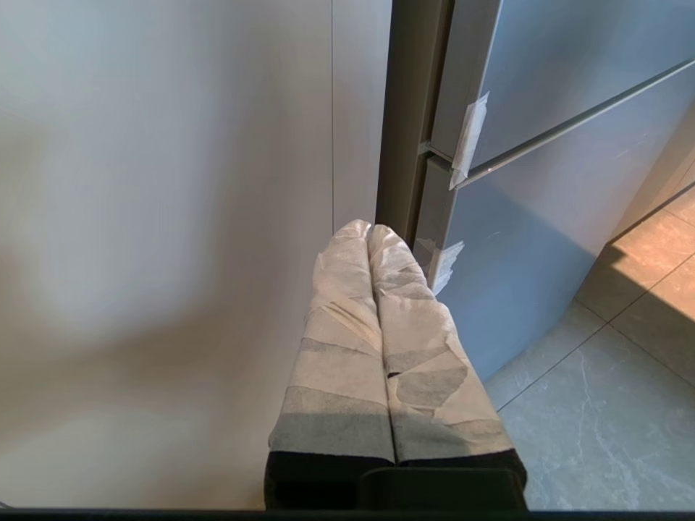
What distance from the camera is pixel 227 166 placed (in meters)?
0.417

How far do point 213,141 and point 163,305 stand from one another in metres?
0.182

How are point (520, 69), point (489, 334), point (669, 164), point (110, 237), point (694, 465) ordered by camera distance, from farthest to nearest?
point (669, 164)
point (694, 465)
point (489, 334)
point (520, 69)
point (110, 237)

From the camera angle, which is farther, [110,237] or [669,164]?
[669,164]

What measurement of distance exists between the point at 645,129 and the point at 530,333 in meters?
0.564

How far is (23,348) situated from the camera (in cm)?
39.6

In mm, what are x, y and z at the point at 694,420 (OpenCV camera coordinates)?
(849, 394, 1195)

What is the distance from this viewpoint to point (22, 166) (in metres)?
0.309

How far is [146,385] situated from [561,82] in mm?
574

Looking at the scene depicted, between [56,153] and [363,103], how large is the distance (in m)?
0.280

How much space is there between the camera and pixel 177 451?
2.209 ft

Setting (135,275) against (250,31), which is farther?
(135,275)

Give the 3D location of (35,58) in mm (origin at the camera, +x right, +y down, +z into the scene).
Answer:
(-190, -123, 278)

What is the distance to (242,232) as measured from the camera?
48.0 cm

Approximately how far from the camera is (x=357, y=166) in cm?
53.1

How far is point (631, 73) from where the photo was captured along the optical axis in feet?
2.068

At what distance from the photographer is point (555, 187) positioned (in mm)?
699
